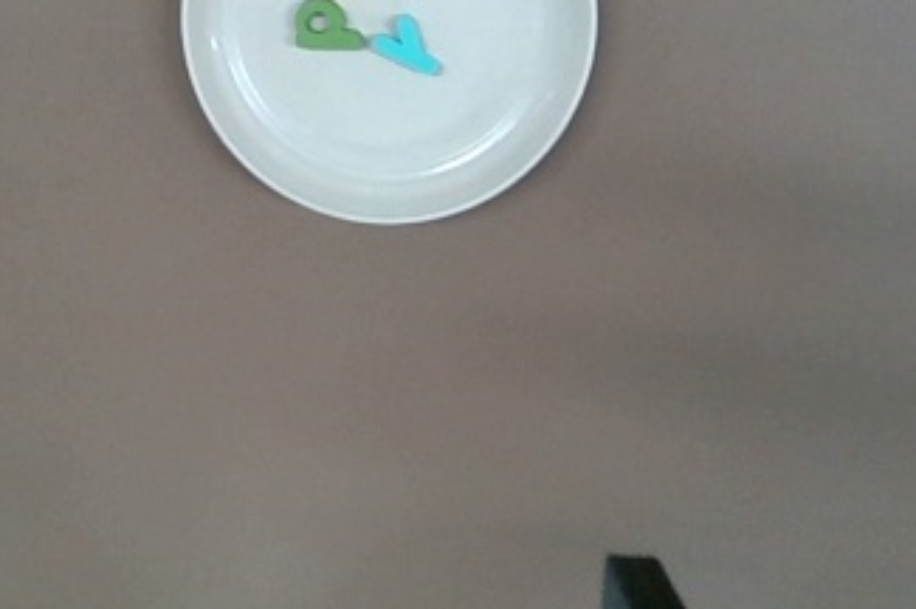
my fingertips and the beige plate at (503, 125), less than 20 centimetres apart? no
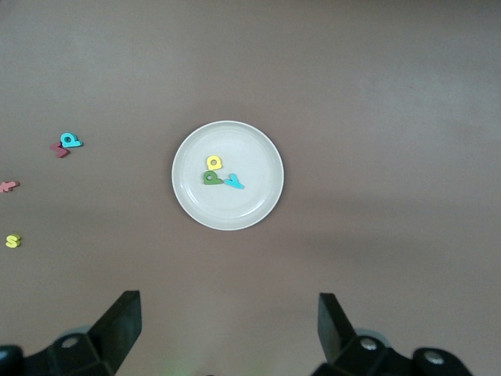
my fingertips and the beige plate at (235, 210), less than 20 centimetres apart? no
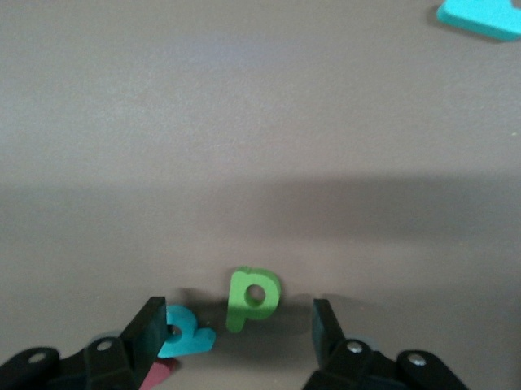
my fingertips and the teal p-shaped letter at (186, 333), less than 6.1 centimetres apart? yes
